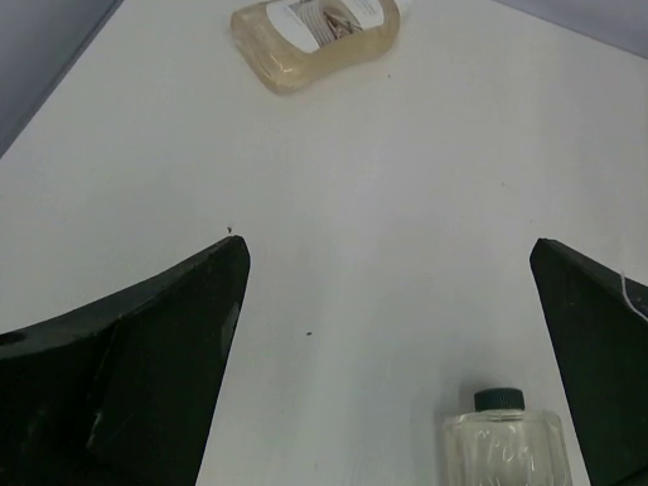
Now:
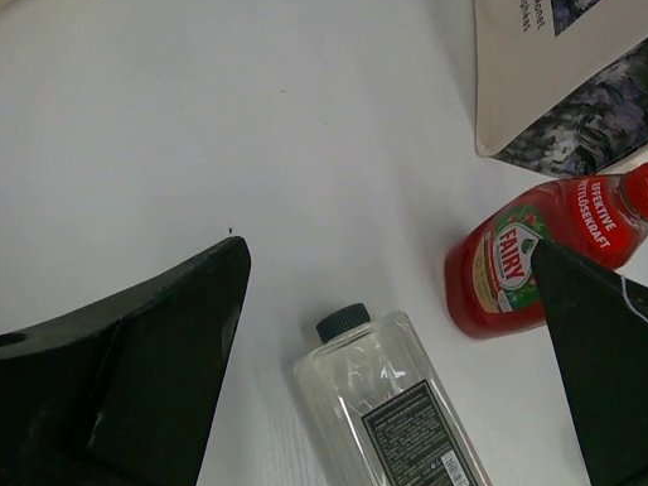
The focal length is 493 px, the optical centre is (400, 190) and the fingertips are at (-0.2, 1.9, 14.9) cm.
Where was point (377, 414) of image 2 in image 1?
out of view
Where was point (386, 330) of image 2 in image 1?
[535, 424]
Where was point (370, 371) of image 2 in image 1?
[509, 454]
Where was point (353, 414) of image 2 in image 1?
out of view
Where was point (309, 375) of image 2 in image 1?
[455, 434]
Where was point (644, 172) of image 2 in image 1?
out of view
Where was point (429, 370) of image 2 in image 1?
[564, 479]
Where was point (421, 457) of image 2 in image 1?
out of view
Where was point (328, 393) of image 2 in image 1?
[466, 455]
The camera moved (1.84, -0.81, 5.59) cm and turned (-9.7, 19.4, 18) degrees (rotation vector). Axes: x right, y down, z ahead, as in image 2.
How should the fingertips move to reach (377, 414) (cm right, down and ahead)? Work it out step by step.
Same point in image 1: out of view, so can't triangulate
Estimated depth ≈ 29.2 cm
Right of the camera = (x − centre x) × depth ÷ focal length = (377 − 400) × 29.2 ÷ 493 = -1.4 cm
Down from the camera = (y − centre y) × depth ÷ focal length = (414 − 190) × 29.2 ÷ 493 = 13.3 cm
Offset = (right, down, depth) − fingertips = (-1.4, 13.3, 29.2) − (-0.2, 1.9, 14.9) = (-1.2, 11.4, 14.3) cm
Would the fingertips close on that exact spot? no
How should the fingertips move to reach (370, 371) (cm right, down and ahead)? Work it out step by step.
Same point in image 1: (509, 454)
Lens distortion: small
Without the rotation = (509, 454) rotated by (9.7, -19.4, -18) degrees = (397, 331)
Disparity in y = 331 − 371 = -40 px
Pixels from centre = 331 − 190 = 141 px
Depth = (focal length × move down − pixels from centre × move ahead) ÷ disparity = (493 × (-0.81) − 141 × 5.59) ÷ (-40) = (-399.33 − 788.19) ÷ (-40) = -1187.52 ÷ (-40) = 29.7 cm
Right of the camera = (x − centre x) × depth ÷ focal length = (370 − 400) × 29.7 ÷ 493 = -1.8 cm
Down from the camera = (y − centre y) × depth ÷ focal length = (371 − 190) × 29.7 ÷ 493 = 10.9 cm
Offset = (right, down, depth) − fingertips = (-1.8, 10.9, 29.7) − (-0.2, 1.9, 14.9) = (-1.6, 9.0, 14.8) cm
Would the fingertips close on that exact spot? no
